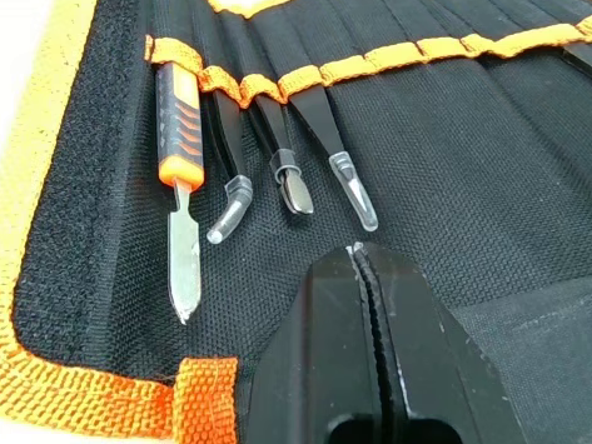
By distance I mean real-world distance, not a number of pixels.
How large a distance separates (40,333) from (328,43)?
13.0 centimetres

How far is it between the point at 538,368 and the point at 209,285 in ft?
0.222

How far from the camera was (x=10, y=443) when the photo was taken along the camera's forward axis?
0.091 m

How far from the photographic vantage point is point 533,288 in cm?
10.0

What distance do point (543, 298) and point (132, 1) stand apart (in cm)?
13.9

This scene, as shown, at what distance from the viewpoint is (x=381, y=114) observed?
0.467 feet

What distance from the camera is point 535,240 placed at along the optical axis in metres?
0.110

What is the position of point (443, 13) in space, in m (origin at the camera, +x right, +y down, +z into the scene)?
(0.055, -0.078, 0.180)

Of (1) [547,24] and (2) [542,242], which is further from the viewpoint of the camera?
(1) [547,24]

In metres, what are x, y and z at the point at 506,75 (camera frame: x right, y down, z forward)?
(0.068, -0.047, 0.156)

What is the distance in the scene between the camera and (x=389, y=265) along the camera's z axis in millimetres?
82

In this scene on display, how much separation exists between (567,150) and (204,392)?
0.111m

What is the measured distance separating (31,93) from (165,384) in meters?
0.073

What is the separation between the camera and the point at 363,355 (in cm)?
6.4

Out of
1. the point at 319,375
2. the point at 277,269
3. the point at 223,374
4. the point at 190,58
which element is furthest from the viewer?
the point at 190,58

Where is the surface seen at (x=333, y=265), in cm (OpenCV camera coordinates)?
(0.6, 0.7, 8.4)

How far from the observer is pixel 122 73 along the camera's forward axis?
5.07 inches

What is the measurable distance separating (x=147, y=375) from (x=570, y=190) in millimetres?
106

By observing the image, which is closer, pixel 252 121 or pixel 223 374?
pixel 223 374

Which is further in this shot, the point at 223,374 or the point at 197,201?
the point at 197,201

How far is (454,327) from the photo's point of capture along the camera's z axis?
0.229 feet

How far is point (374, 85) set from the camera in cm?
15.2

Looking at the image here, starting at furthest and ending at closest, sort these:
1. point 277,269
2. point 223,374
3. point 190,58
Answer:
point 190,58 → point 277,269 → point 223,374
